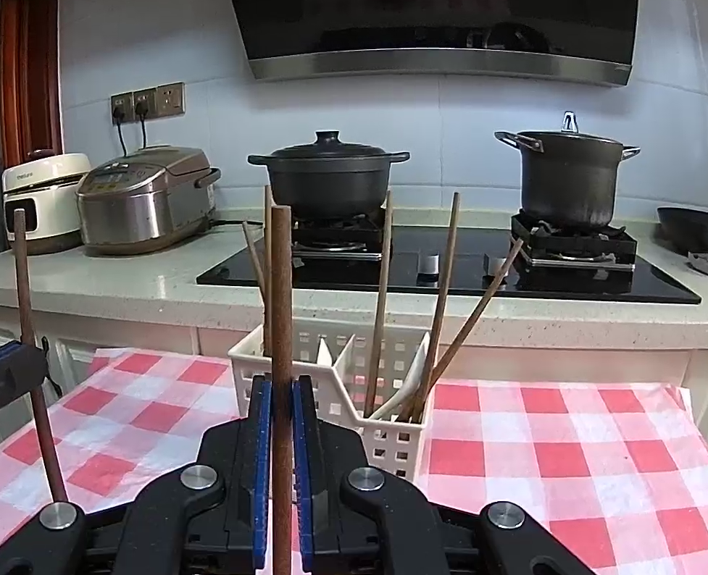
depth check: pixel column 648, row 173 beyond pixel column 564, row 35? -> Yes.
Say the depth of pixel column 66, row 307. -> Approx. 0.639 metres.
For pixel column 147, row 86 and pixel column 646, row 139, which is farther from the camera? -> Pixel column 147, row 86.
